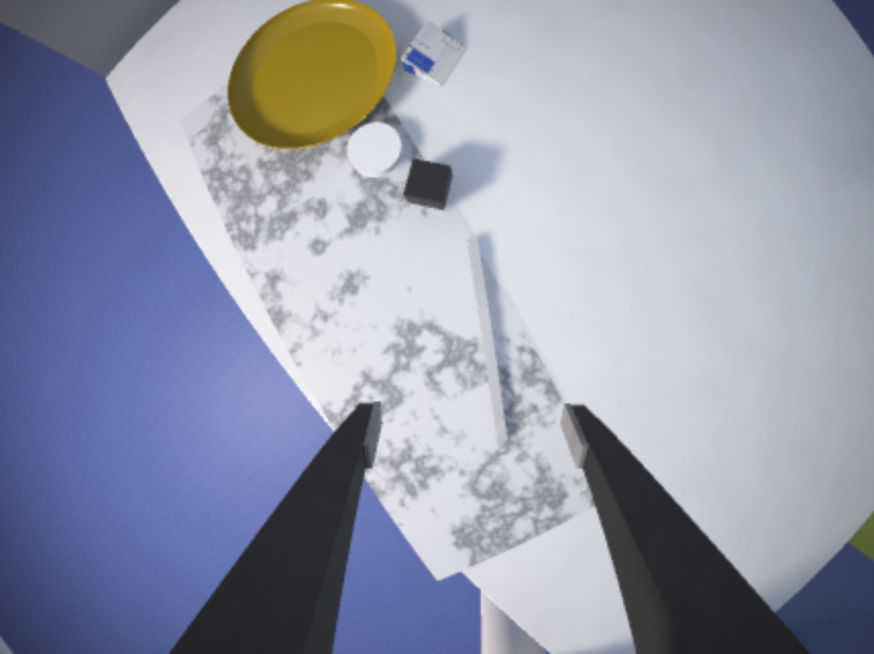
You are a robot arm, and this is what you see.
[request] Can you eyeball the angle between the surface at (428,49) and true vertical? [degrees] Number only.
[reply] 59
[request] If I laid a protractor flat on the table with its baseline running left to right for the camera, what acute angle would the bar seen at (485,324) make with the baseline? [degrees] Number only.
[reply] 81
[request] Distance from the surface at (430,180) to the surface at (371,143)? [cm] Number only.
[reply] 7.7
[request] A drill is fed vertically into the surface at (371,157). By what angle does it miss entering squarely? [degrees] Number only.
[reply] 0
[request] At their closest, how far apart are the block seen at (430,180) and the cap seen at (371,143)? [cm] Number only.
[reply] 1.9
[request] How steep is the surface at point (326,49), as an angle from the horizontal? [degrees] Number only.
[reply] 0
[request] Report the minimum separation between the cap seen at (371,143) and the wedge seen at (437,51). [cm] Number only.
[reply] 6.7
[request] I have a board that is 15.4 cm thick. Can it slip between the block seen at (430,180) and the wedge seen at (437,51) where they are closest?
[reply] no
